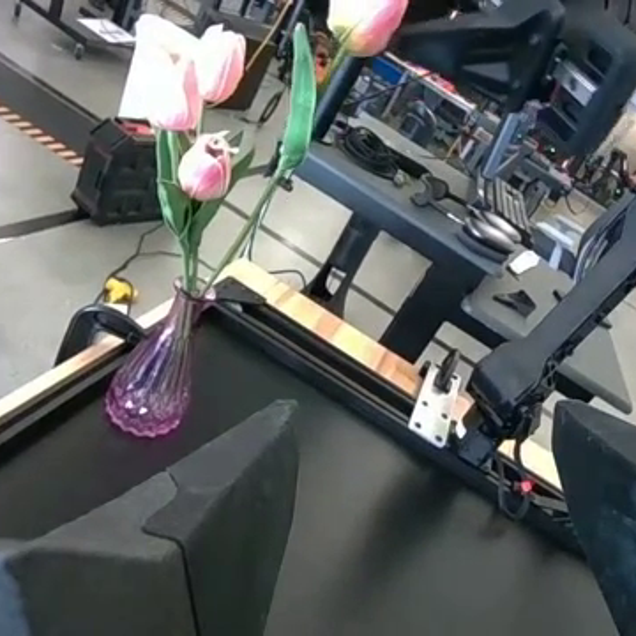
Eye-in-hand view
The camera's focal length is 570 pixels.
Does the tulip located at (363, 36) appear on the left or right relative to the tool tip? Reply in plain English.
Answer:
Left.
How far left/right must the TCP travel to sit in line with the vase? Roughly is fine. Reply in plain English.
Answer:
Best guess: 20 centimetres to the left.
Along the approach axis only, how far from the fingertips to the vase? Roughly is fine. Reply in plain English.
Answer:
About 34 centimetres.
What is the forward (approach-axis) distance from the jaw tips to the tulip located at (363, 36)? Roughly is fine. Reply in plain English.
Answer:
Roughly 22 centimetres ahead of the tips.
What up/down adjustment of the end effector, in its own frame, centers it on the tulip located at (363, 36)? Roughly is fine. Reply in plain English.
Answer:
Go 9 centimetres up.
